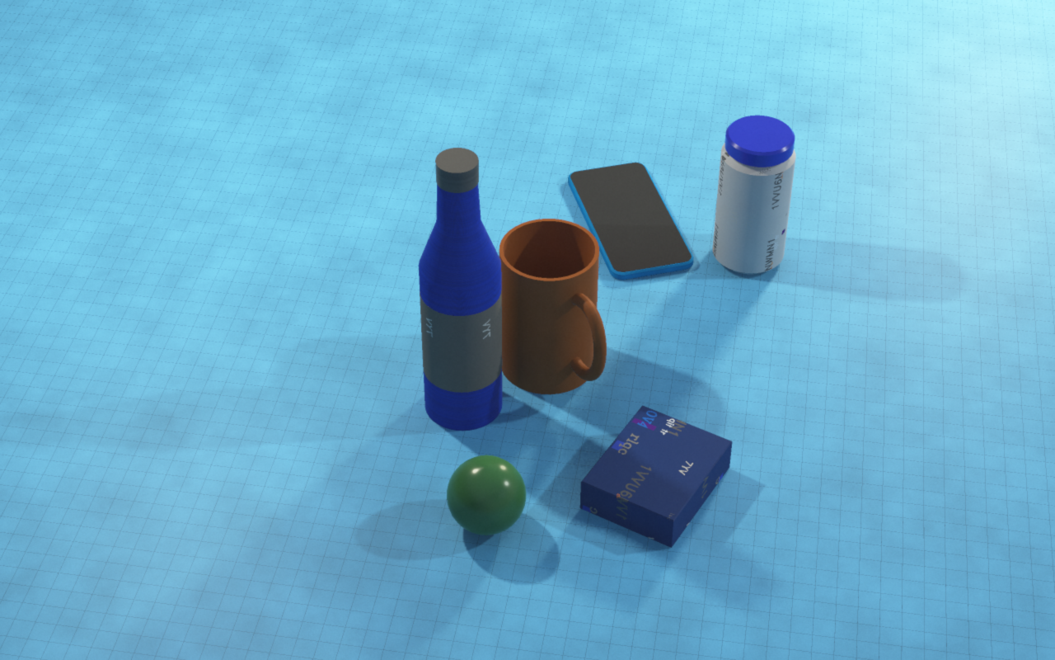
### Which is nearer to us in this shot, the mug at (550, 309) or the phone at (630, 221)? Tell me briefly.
Closer: the mug

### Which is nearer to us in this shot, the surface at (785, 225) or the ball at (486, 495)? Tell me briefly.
Closer: the ball at (486, 495)

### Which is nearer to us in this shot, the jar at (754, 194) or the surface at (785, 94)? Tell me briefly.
Closer: the jar at (754, 194)

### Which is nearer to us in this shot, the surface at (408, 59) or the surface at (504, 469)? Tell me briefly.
Closer: the surface at (504, 469)

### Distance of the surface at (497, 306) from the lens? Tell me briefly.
Estimated at 1.34 m.

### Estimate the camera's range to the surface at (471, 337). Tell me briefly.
Estimated at 1.33 m.

